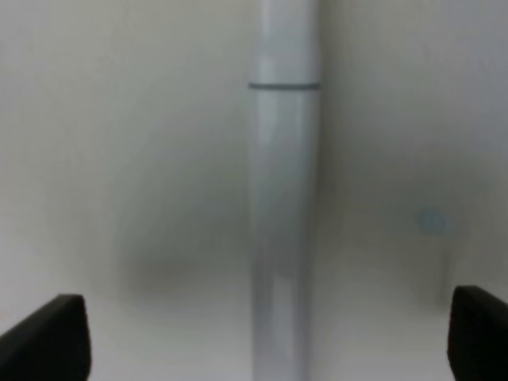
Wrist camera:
How far does the marker at (283, 199) sit from the gripper fingertips? Answer in a sentence.
Answer:
The marker at (283, 199) is located 30mm from the end effector's fingertips.
